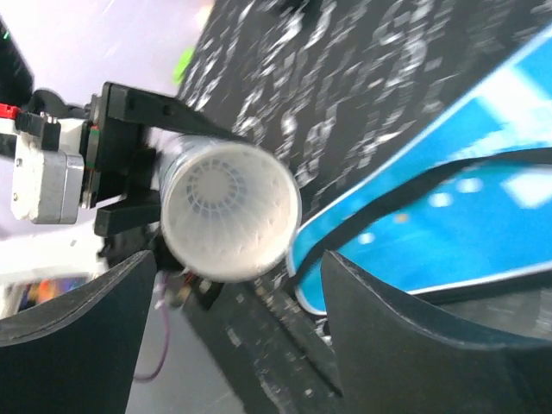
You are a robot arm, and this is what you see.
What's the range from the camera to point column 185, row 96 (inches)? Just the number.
27.1

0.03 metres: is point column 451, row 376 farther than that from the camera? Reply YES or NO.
YES

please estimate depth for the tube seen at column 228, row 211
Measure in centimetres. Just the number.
20.0

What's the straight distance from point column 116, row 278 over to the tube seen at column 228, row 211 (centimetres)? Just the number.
9.8

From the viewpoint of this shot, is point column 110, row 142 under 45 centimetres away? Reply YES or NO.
YES

